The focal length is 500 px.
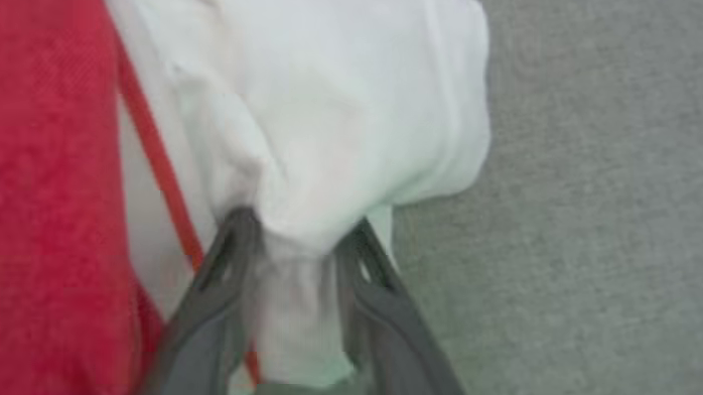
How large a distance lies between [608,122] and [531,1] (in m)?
0.038

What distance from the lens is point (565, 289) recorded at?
0.117 m

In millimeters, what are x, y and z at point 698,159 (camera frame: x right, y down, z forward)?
(84, -9, 129)

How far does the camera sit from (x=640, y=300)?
0.386ft

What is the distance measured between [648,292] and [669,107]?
4.8 cm

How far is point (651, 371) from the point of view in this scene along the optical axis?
0.374ft

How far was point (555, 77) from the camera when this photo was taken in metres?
0.131

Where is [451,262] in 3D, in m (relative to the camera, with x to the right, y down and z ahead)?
(0.022, 0.015, 0.116)

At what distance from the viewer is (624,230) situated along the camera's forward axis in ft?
0.400

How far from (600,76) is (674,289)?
2.14 inches

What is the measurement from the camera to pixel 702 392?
0.115 metres

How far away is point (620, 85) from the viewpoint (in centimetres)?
13.2

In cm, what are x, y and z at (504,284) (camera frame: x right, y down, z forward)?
(3.4, 1.9, 11.6)

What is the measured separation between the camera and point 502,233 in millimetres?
119

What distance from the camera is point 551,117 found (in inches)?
5.03

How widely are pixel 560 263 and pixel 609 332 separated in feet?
0.058

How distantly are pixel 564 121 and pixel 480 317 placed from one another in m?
0.053
